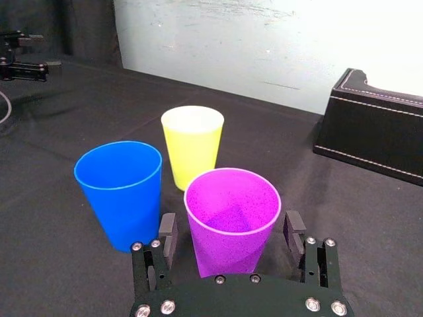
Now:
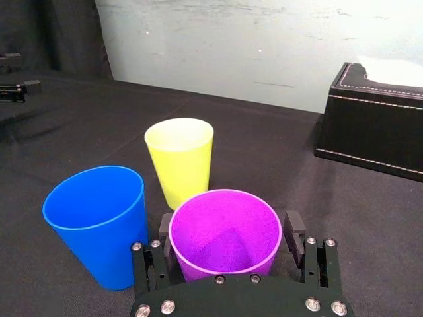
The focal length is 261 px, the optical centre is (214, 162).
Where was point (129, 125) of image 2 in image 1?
[140, 111]
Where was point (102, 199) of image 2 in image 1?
[121, 171]
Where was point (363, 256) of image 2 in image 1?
[350, 240]
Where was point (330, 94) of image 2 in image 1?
[331, 96]
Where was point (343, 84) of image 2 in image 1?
[344, 87]
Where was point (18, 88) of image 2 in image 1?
[41, 67]
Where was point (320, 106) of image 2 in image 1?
[321, 108]
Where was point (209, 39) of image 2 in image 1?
[220, 36]
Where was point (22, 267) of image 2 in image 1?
[43, 228]
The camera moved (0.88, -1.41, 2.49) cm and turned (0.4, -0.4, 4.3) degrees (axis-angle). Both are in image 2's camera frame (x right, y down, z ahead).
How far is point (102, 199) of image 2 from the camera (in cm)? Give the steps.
In image 1: (121, 171)
Lens distortion: small
With the camera's turn undone = (121, 171) rotated by (-0.4, 0.4, -4.3) degrees = (124, 180)
Parallax in x = 124 - 102 = 22 px
Pixels from centre = 124 - 214 = -90 px
Depth = (focal length * move right - pixels from centre * move ahead) / parallax = (261 * 0.88 - (-90) * 2.49) / 22 = (229.68 - (-224.1)) / 22 = 453.78 / 22 = 20.6 cm
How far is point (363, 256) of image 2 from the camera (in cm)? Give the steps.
In image 1: (350, 240)
Lens distortion: small
With the camera's turn undone = (350, 240) rotated by (-0.4, 0.4, -4.3) degrees = (358, 232)
Parallax in y = 232 - 256 = -24 px
Pixels from centre = 232 - 162 = 70 px
Depth = (focal length * move down - pixels from centre * move ahead) / parallax = (261 * (-1.41) - 70 * 2.49) / (-24) = (-368.01 - 174.3) / (-24) = -542.31 / (-24) = 22.6 cm
